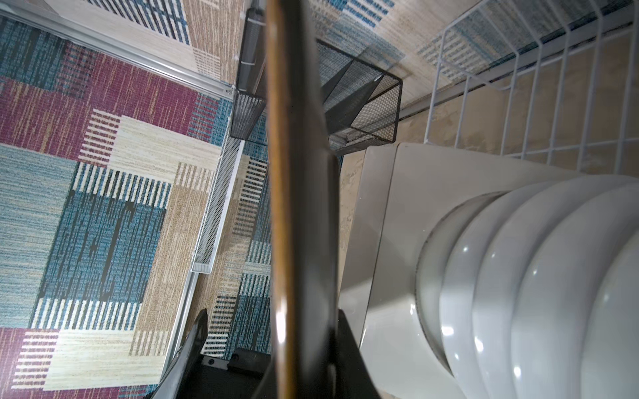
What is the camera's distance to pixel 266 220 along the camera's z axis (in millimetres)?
768

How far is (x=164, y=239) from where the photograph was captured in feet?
2.14

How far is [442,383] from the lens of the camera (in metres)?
0.18

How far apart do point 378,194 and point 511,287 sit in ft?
0.40

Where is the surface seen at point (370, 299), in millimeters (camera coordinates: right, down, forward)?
(49, 87, 202)

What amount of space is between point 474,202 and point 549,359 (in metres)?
0.10

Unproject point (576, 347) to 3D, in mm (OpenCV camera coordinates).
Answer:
(133, 72, 114)

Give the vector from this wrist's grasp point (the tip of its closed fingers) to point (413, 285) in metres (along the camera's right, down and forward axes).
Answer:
(0.084, 0.020, 0.096)

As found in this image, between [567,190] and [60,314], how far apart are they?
957 millimetres

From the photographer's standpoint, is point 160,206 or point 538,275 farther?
point 160,206

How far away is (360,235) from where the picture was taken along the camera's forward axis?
236 millimetres

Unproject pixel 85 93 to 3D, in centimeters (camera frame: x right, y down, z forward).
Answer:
(-59.7, -25.2, 58.1)

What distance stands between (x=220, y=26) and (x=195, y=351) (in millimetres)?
523

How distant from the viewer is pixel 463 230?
0.18m

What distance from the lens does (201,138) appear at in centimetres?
69.1

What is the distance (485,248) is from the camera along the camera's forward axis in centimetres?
16.7

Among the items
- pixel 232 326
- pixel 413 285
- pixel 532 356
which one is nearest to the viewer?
pixel 532 356

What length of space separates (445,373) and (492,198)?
14.1 cm

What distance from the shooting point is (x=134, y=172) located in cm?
62.4

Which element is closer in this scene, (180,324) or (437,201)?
(437,201)

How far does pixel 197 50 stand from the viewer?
0.54m

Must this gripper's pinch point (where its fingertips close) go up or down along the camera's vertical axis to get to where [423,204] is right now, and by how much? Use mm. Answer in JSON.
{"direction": "up", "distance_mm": 44}

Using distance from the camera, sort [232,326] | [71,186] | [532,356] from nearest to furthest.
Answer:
1. [532,356]
2. [71,186]
3. [232,326]

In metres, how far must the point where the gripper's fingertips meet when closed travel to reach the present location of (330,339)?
0.03

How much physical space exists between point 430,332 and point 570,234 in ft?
0.37

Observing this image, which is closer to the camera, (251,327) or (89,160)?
(89,160)

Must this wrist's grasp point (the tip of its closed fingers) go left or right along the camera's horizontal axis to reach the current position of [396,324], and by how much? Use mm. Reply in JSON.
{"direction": "right", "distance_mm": 70}
